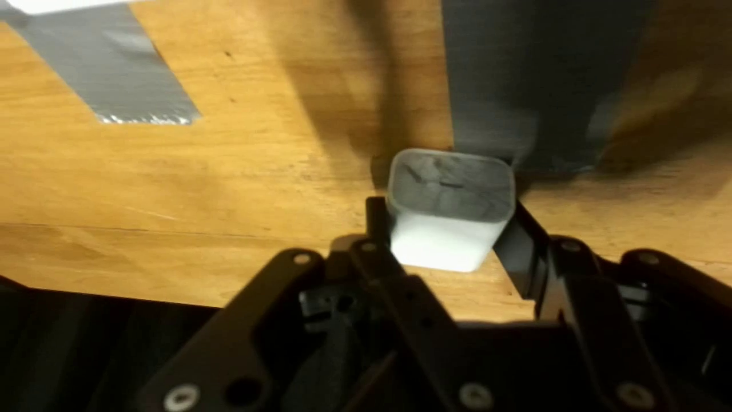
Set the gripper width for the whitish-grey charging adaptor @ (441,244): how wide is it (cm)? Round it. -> 4 cm
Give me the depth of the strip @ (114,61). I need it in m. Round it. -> 0.14 m
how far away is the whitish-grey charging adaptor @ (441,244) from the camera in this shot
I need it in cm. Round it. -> 15 cm
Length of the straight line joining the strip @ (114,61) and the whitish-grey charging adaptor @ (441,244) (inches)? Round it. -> 5 in
